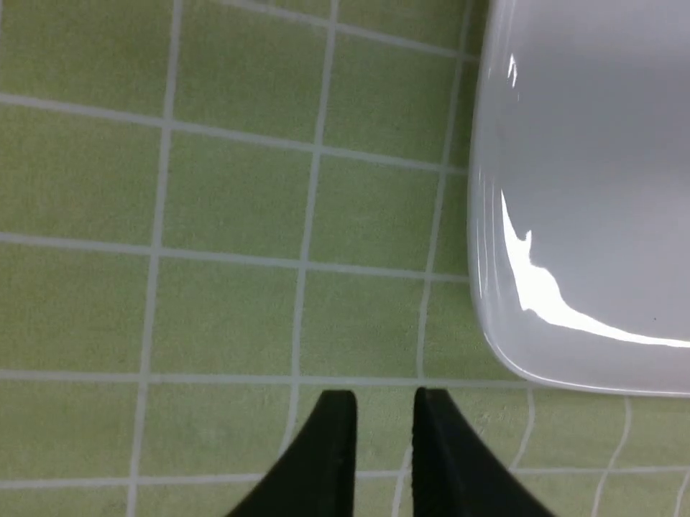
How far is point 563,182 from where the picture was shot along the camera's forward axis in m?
0.243

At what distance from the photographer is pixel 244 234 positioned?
21.4cm

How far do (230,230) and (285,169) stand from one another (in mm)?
27

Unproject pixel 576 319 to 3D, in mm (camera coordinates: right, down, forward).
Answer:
(91, 24, 254)

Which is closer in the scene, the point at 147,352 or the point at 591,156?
the point at 147,352

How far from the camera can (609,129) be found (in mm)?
246

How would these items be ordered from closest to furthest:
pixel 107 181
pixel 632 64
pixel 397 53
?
pixel 107 181 → pixel 397 53 → pixel 632 64

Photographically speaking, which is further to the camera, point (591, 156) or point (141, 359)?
point (591, 156)

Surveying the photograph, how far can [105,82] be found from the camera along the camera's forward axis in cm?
19.5

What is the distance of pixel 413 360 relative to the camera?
24.1 cm

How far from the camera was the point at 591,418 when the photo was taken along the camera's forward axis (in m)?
0.269

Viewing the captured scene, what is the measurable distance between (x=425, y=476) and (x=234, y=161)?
0.138 metres

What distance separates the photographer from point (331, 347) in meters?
0.230

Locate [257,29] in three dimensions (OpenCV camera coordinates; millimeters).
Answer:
(-27, -72, 206)

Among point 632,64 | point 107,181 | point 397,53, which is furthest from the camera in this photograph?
point 632,64

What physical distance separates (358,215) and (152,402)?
0.302ft

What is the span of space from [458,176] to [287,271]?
7.2 centimetres

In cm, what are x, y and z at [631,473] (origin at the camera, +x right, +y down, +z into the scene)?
(12.5, 9.4, 28.1)

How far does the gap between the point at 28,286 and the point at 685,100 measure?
9.71 inches

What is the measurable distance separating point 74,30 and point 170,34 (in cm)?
2.7

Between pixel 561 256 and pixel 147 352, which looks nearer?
pixel 147 352

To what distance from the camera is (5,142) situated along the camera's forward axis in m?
0.188

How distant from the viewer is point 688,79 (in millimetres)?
255
